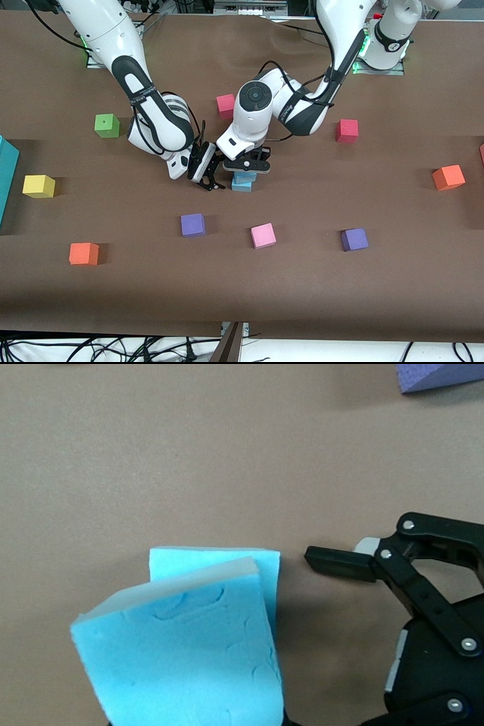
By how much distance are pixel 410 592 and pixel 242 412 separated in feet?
0.451

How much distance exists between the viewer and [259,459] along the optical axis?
238 mm

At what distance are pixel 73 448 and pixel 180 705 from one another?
0.553 feet

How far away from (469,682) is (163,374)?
0.215 meters

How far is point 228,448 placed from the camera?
236mm

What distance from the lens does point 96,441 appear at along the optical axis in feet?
0.750

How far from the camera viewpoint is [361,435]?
0.243 metres

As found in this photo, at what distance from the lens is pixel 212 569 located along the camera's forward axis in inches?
6.18

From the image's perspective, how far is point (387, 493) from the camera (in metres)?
0.246

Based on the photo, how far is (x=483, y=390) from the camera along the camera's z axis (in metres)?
0.250

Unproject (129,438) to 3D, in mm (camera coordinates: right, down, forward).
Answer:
(-66, -62, 230)

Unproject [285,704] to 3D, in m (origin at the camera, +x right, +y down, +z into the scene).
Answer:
(0.027, 0.100, 0.243)

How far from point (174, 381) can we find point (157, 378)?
0.010 meters

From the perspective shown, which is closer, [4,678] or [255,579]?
[255,579]

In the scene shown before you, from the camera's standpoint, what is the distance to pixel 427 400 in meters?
0.247

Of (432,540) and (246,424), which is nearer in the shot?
(432,540)

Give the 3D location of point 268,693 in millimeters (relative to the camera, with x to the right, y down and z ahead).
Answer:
(8, 48, 124)

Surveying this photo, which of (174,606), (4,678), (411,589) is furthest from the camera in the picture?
(4,678)

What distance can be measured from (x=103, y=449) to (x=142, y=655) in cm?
15.0

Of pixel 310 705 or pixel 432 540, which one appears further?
pixel 310 705

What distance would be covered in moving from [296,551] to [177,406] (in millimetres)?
111

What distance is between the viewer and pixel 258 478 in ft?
0.780

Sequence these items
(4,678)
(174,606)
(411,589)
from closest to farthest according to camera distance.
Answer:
1. (174,606)
2. (411,589)
3. (4,678)
